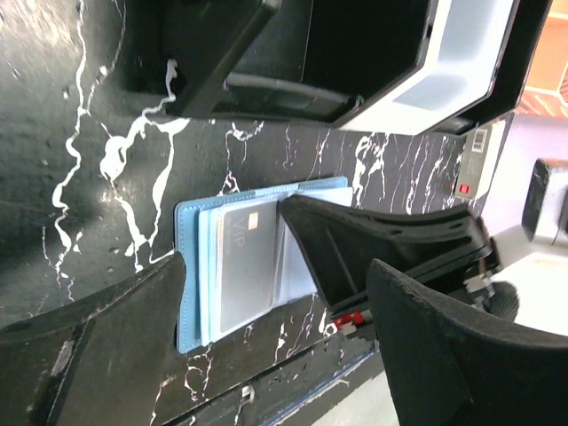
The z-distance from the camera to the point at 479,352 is 6.1 centimeters.
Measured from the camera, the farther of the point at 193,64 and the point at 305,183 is the point at 305,183.
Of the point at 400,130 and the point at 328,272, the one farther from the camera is the point at 400,130.
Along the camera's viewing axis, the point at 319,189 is 28.2 centimeters out.
